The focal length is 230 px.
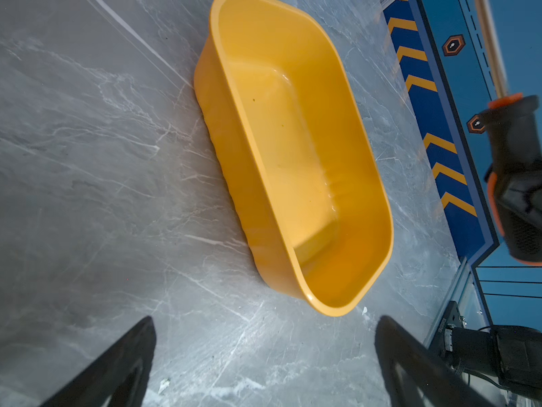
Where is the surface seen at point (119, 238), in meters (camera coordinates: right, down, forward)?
(-0.100, 0.021, 0.150)

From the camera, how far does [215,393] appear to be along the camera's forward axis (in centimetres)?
16.8

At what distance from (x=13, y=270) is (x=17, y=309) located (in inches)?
0.74

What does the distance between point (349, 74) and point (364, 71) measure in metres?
0.073

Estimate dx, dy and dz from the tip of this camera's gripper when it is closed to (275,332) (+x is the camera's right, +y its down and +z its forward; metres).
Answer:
(0.006, 0.060, 0.114)

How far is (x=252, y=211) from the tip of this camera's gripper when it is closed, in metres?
0.093

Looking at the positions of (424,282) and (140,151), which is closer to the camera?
(140,151)

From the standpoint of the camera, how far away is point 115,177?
0.507 feet

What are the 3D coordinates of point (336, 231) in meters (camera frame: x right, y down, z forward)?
(0.083, 0.033, 0.289)

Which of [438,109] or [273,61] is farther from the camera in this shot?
[438,109]

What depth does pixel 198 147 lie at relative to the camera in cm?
19.7

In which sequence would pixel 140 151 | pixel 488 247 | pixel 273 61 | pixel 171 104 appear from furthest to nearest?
pixel 488 247 > pixel 273 61 > pixel 171 104 > pixel 140 151

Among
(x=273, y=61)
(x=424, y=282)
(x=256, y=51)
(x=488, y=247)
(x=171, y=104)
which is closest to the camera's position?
(x=171, y=104)

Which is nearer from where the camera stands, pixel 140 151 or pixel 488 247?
pixel 140 151

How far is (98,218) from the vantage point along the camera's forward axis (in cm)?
14.5

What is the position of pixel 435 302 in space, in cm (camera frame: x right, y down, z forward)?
(31.7, 17.7, 44.3)

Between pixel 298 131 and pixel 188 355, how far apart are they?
238 mm

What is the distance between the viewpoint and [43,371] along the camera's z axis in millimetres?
118

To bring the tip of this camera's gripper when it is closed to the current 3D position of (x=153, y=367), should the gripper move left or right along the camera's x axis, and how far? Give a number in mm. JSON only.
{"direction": "left", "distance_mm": 74}

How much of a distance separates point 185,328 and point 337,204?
212 mm

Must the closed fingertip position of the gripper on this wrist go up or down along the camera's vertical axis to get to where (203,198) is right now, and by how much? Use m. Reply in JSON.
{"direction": "up", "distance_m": 0.053}

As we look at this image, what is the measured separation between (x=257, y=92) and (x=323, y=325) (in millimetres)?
249

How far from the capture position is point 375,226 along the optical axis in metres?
0.264

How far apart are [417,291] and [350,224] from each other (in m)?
0.231

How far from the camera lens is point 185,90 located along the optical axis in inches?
7.85

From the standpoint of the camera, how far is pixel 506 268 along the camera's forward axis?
1.879ft

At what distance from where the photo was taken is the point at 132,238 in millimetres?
154
